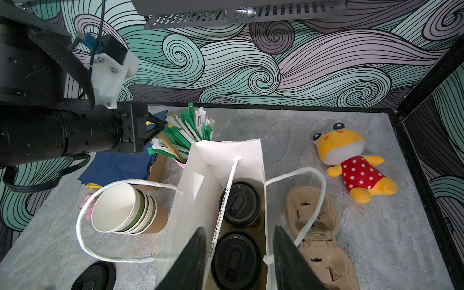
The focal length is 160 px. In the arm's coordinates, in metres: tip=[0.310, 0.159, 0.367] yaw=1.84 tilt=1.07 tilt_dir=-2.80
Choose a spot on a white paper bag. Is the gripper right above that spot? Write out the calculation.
White paper bag: at (198, 176)
Going straight down, the gripper lands at: (253, 252)
Error right in the picture ≈ -0.081 m
Error up in the picture ≈ 0.098 m
Picture right, in the arm's axes = (cos(yaw), sin(yaw)) = (cos(1.84), sin(1.84)) = (-0.266, 0.964)
Picture up, in the arm's axes = (-sin(yaw), cos(yaw)) = (-0.964, -0.266)
Move = error right × picture right + error up × picture up = -0.081 × (-0.266, 0.964) + 0.098 × (-0.964, -0.266) = (-0.073, -0.104) m
Goal = tip + move = (0.310, 0.159) + (-0.073, -0.104) = (0.237, 0.055) m
Distance to move = √((-0.073)² + (-0.104)²) = 0.127 m
Lined up (within 0.02 m)? 0.127 ≥ 0.02, so no
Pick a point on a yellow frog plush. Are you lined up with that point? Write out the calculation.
Yellow frog plush: at (351, 161)
Going straight down, the gripper lands at: (253, 252)
Error right in the picture ≈ 0.258 m
Error up in the picture ≈ 0.185 m
Picture right, in the arm's axes = (cos(yaw), sin(yaw)) = (cos(1.84), sin(1.84)) = (-0.266, 0.964)
Picture up, in the arm's axes = (-sin(yaw), cos(yaw)) = (-0.964, -0.266)
Move = error right × picture right + error up × picture up = 0.258 × (-0.266, 0.964) + 0.185 × (-0.964, -0.266) = (-0.247, 0.200) m
Goal = tip + move = (0.310, 0.159) + (-0.247, 0.200) = (0.063, 0.359) m
Distance to move = √((-0.247)² + 0.200²) = 0.318 m
Lined up (within 0.02 m)? 0.318 ≥ 0.02, so no
